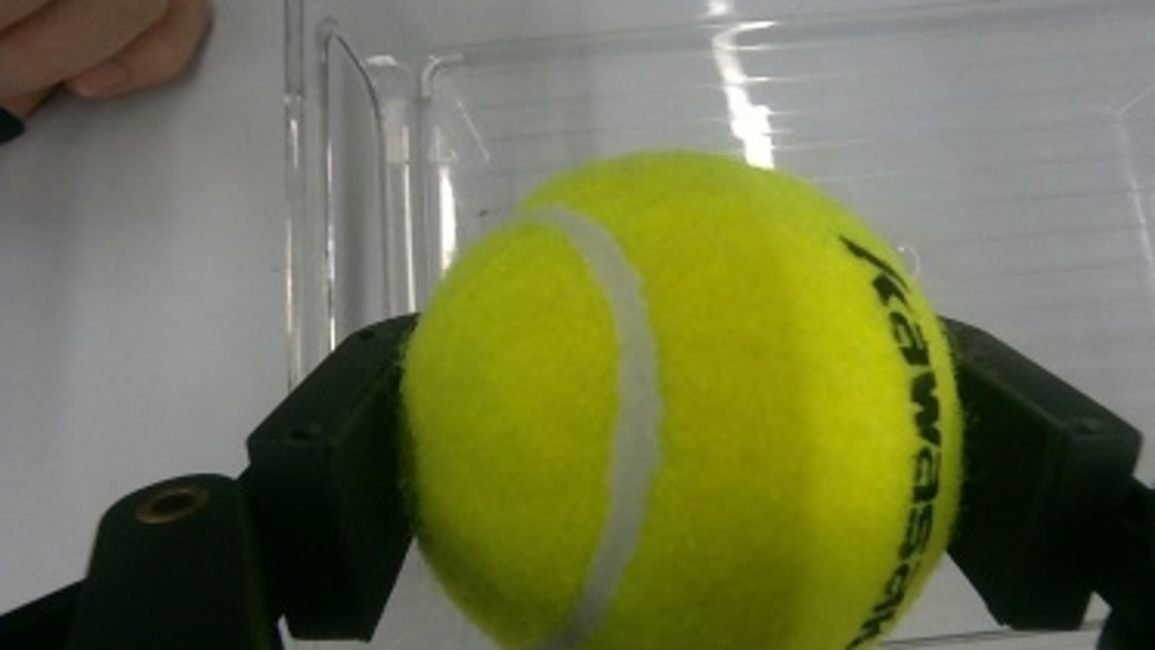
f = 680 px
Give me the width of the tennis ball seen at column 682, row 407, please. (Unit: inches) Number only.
2.5
